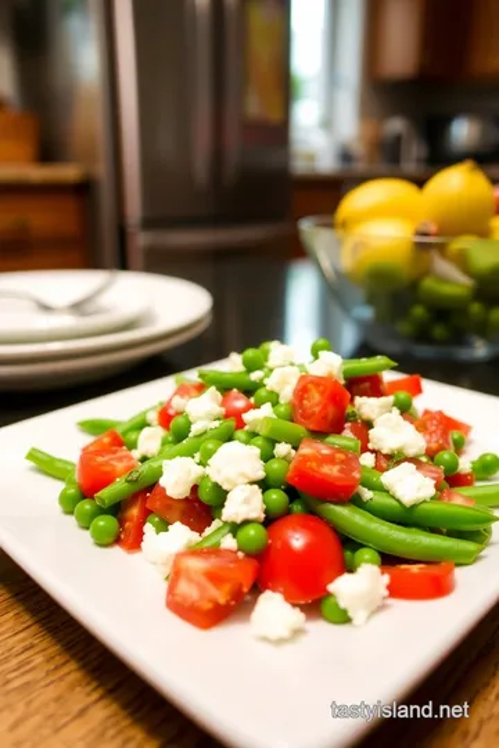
Does the crumbled white cheese near (361, 592) fit in 4 cm of space side to side?
A) No
B) Yes

B

Can you estimate how wide the green bean near (392, 535) actually is?

0.9 cm.

Check whether the width of the halved cherry tomato near (208, 585) is under 5 cm.
A) Yes
B) No

A

Could you tell me how far apart the halved cherry tomato near (208, 585) and the green bean near (392, 535) really are?
A) 6.3 cm
B) 1.4 cm
C) 2.3 cm
D) 3.8 cm

A

What is the distance between the camera and the crumbled white cheese near (361, 592)?
A) 31.4 cm
B) 17.2 cm

A

